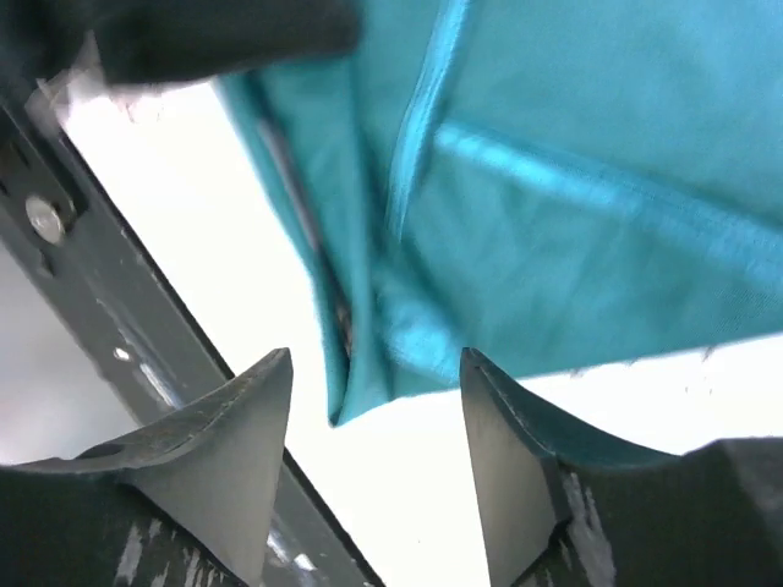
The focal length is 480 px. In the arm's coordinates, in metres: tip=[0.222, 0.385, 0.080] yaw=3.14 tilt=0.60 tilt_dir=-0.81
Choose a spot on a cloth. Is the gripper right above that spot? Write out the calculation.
Cloth: at (540, 184)
Going straight down, the gripper lands at: (444, 282)
Offset right in the image ≈ 0.034 m
Offset up in the image ≈ 0.043 m
Image right, in the arm's axes = (cos(yaw), sin(yaw)) = (cos(3.14), sin(3.14)) = (-1.000, 0.002)
Image up, in the arm's axes = (-sin(yaw), cos(yaw)) = (-0.002, -1.000)
Move = offset right · image right + offset up · image up = 0.034 · (-1.000, 0.002) + 0.043 · (-0.002, -1.000) = (-0.034, -0.043) m
Target = tip + move = (0.222, 0.385) + (-0.034, -0.043) = (0.188, 0.342) m
Length of the move = √((-0.034)² + (-0.043)²) = 0.055 m
Lined up (within 0.02 m)? 0.055 ≥ 0.02, so no
